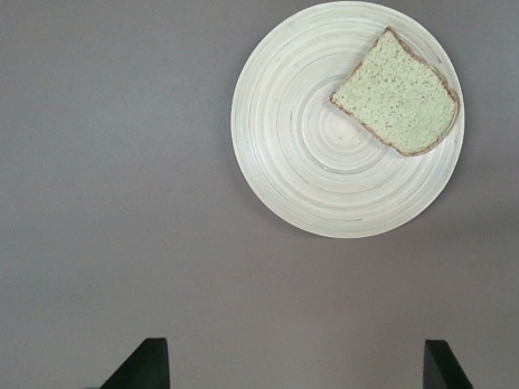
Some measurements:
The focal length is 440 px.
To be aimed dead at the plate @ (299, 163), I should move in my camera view up.
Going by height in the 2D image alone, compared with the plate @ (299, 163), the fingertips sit lower.
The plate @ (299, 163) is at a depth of 595 mm.
